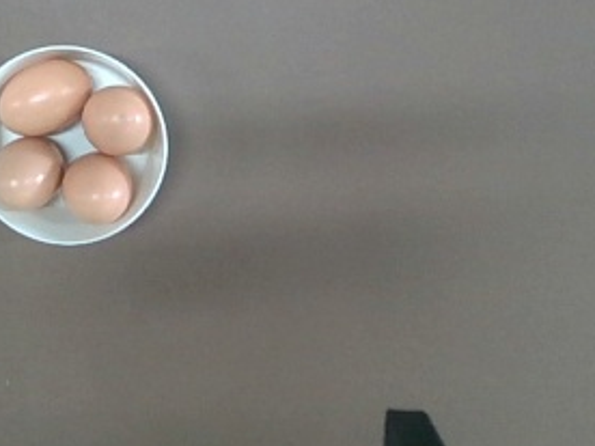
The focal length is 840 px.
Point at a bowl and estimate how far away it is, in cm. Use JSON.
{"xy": [54, 227], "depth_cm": 50.3}
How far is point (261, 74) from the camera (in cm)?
52.9
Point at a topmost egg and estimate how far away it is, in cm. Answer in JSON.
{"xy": [46, 98], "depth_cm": 49.2}
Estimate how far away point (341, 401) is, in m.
0.562
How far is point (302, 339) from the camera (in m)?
0.556
